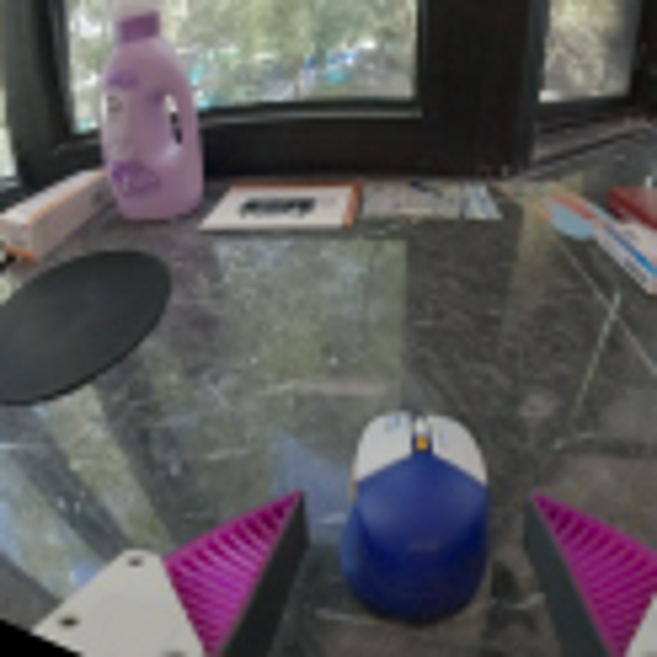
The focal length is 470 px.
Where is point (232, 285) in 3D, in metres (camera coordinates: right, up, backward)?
(-0.082, 0.035, -0.386)

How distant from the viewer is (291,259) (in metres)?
0.41

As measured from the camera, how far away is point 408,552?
0.522ft

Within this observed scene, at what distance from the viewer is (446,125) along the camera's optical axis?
1.663 ft

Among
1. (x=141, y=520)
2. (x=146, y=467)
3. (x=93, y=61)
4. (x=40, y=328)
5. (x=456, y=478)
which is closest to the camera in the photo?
(x=456, y=478)

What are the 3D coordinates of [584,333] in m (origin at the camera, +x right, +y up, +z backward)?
(0.186, -0.004, -0.306)

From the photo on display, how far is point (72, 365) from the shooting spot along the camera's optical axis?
1.043 ft

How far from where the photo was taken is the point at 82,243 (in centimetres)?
48.9

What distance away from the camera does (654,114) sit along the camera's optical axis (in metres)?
0.84

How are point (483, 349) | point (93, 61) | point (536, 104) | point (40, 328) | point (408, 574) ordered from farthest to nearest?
1. point (93, 61)
2. point (536, 104)
3. point (40, 328)
4. point (483, 349)
5. point (408, 574)

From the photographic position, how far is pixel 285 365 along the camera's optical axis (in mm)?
305

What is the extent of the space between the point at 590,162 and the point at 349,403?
604 mm

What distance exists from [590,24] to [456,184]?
1.664ft

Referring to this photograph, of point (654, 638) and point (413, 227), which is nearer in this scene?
point (654, 638)

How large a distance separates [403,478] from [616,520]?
12.0cm

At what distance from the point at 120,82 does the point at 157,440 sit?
0.37 metres

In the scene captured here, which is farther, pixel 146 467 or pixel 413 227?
pixel 413 227

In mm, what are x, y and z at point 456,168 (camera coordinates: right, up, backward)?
(153, 200, -541)

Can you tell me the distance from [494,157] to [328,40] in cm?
25.9

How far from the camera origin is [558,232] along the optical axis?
0.43m

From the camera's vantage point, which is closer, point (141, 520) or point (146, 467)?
point (141, 520)

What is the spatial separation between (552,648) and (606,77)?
3.308ft

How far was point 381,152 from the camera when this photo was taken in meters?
0.54
